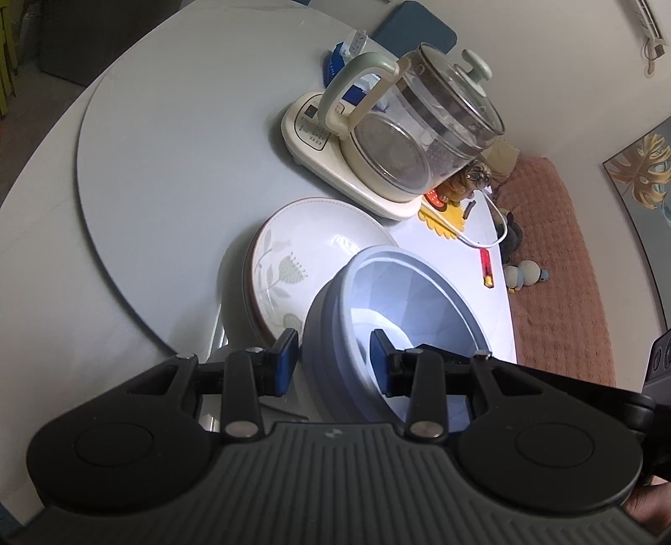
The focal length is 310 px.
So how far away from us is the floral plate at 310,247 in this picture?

The floral plate at 310,247 sits about 0.320 meters away.

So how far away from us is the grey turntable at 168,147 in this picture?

The grey turntable at 168,147 sits about 0.307 meters away.

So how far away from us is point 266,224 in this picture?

Point 266,224 sits about 0.272 meters away.

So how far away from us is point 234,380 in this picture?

Point 234,380 sits about 0.083 meters away.

